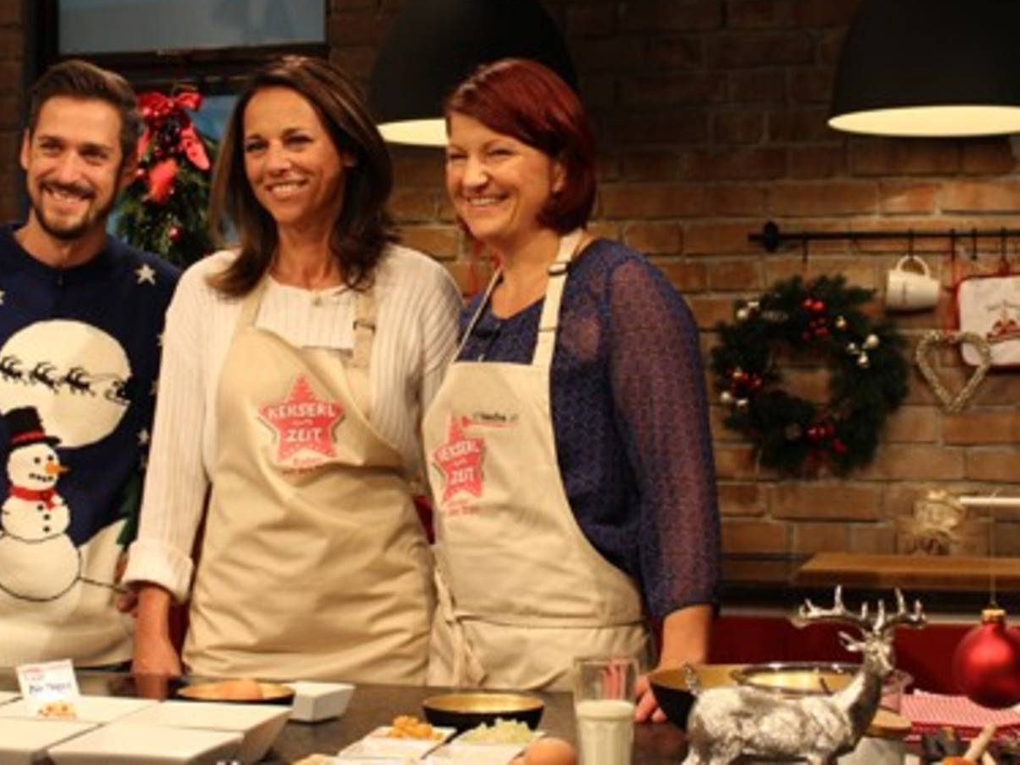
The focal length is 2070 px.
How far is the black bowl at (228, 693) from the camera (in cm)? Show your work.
Opposite edges: (179, 689), (294, 694)
Actual size ≈ 12.3 cm
Apparent size = √((294 - 179)² + (694 - 689)²) = 115 px
Depth = focal length × actual size / apparent size = 2070 × 12.3 / 115 = 221.4 cm
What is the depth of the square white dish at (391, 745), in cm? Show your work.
Opposite edges: (336, 759), (450, 733)
Actual size ≈ 11.2 cm
Apparent size = √((450 - 336)² + (759 - 733)²) = 117 px
Depth = focal length × actual size / apparent size = 2070 × 11.2 / 117 = 198.2 cm
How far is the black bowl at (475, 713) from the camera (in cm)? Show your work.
Opposite edges: (422, 713), (543, 709)
Actual size ≈ 12.4 cm
Apparent size = √((543 - 422)² + (713 - 709)²) = 121 px
Depth = focal length × actual size / apparent size = 2070 × 12.4 / 121 = 212.1 cm
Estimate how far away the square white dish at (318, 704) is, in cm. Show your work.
Opposite edges: (288, 685), (354, 685)
Actual size ≈ 6.9 cm
Apparent size = 354 - 288 = 66 px
Depth = focal length × actual size / apparent size = 2070 × 6.9 / 66 = 216.4 cm
